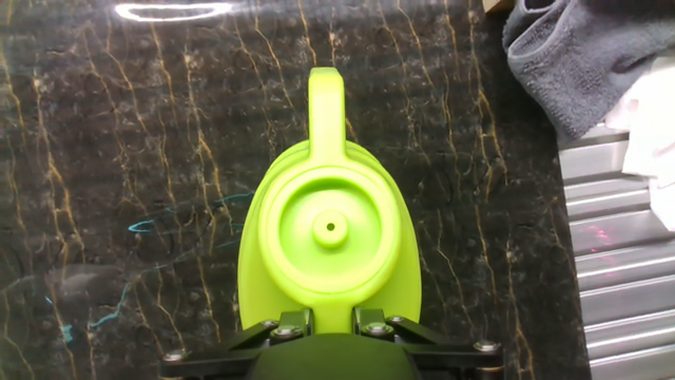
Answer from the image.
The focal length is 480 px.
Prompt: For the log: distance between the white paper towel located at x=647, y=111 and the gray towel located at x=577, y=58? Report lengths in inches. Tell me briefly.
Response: Best guess: 4.5 in.

